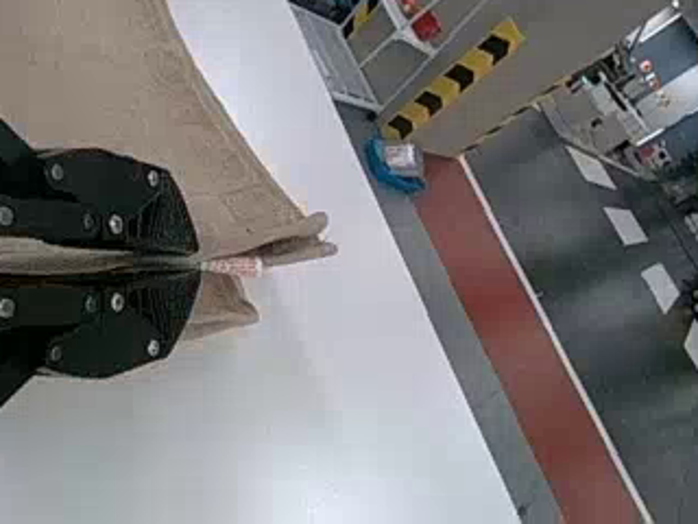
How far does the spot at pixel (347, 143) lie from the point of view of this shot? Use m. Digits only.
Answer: 0.52
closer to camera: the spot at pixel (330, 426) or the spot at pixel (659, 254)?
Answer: spot at pixel (330, 426)
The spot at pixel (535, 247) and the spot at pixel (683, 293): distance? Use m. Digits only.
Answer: 5.73
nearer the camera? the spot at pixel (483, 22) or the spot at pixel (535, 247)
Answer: spot at pixel (483, 22)
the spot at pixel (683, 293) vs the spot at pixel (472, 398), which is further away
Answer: spot at pixel (683, 293)
